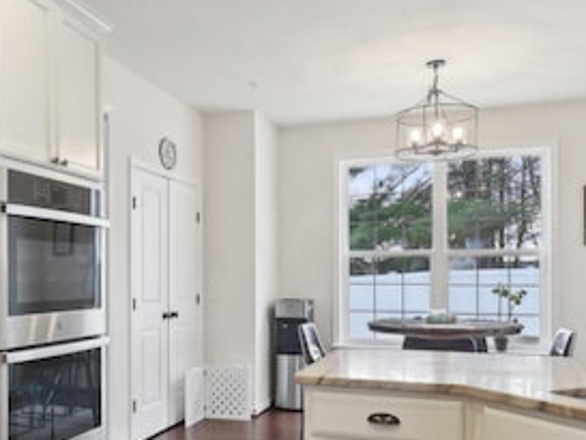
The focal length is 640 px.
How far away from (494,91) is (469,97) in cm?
20

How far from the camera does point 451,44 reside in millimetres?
4394

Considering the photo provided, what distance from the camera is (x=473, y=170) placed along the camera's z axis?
243 inches

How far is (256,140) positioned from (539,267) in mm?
2715

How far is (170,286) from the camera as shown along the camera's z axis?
5.03 meters

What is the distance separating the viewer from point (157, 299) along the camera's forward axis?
482cm

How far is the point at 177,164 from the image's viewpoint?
5.30m

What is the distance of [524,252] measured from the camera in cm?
597

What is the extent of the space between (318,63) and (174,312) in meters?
2.16

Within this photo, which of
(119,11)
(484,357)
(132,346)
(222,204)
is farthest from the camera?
(222,204)

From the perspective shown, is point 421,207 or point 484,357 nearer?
point 484,357

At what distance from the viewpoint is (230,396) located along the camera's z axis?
538 centimetres

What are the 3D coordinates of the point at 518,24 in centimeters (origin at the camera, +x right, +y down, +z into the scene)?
(129, -112, 413)

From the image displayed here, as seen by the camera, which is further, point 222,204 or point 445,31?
point 222,204

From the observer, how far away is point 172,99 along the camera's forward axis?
17.3 ft

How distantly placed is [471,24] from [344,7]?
0.83m

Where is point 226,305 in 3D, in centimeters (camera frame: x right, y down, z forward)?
(-61, 77, 562)

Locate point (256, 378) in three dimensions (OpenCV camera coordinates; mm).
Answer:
(-335, 1401, 5519)

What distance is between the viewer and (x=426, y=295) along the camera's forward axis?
614cm

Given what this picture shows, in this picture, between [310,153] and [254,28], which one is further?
[310,153]

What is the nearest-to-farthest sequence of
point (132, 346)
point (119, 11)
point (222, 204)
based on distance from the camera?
point (119, 11) → point (132, 346) → point (222, 204)

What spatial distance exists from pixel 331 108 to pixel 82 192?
11.0 ft

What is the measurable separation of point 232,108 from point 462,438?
4.21 m
